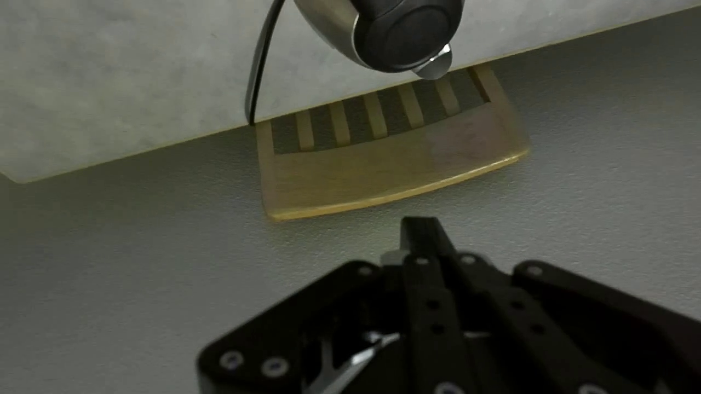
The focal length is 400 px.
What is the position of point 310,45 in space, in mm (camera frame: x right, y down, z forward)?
(-54, -207, 541)

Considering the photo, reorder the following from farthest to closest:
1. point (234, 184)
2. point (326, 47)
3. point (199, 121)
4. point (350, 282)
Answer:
1. point (234, 184)
2. point (199, 121)
3. point (326, 47)
4. point (350, 282)

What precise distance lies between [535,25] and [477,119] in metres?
0.160

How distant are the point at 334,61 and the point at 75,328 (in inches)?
22.13

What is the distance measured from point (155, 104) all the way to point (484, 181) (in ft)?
1.632

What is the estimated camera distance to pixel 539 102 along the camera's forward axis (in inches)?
26.36

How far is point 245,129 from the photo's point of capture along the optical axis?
71.8 centimetres

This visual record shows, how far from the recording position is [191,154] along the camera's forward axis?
2.370 feet

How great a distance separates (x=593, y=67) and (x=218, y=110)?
62.1cm

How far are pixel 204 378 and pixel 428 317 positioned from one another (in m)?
0.049

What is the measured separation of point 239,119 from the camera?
2.036 feet

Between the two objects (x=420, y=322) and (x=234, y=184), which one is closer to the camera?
(x=420, y=322)

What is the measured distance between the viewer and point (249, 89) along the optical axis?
0.576m

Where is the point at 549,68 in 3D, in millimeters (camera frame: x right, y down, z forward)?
(340, -223, 688)

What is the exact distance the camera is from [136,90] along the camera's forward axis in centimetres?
54.1

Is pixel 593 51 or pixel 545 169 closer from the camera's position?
pixel 545 169

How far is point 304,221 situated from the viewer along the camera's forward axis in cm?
64.3

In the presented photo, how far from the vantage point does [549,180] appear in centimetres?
61.3

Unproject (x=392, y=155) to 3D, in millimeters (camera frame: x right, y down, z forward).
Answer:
(63, -66, 606)

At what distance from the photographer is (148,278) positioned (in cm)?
64.0

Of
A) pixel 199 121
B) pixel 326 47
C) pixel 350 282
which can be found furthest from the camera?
pixel 199 121

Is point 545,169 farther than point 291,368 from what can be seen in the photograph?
Yes

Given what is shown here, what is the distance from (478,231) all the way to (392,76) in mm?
264
